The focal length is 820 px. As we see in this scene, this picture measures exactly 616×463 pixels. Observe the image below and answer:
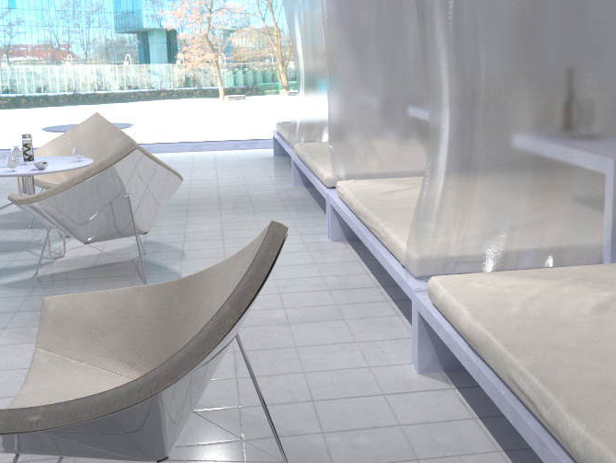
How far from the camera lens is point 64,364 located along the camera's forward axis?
236 centimetres

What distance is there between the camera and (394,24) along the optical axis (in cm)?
500

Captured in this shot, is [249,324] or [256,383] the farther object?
[249,324]

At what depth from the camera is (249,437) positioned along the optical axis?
2578 mm

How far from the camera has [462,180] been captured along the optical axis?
2.93 metres

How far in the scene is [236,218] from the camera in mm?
5965

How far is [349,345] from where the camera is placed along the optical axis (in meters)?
3.34

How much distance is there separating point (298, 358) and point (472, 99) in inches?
47.2

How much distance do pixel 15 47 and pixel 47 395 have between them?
9951mm

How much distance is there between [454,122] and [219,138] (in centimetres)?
912

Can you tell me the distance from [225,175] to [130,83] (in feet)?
13.2

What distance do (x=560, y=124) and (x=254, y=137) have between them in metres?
9.06

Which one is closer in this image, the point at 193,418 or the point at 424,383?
the point at 193,418

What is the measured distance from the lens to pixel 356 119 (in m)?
5.09

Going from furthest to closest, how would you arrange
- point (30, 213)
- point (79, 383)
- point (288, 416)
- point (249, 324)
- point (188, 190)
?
point (188, 190) → point (30, 213) → point (249, 324) → point (288, 416) → point (79, 383)

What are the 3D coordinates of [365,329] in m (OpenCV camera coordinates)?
(0.25, 0.42, 3.53)

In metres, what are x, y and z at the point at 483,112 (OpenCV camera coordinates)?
(0.63, -0.43, 2.91)

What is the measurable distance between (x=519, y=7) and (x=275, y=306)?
70.6 inches

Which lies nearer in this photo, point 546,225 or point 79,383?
point 79,383

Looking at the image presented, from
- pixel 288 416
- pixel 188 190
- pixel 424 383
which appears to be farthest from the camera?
pixel 188 190

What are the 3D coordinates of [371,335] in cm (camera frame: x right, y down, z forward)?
(27, 44, 344)

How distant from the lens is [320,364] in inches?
124

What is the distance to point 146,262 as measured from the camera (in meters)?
4.78
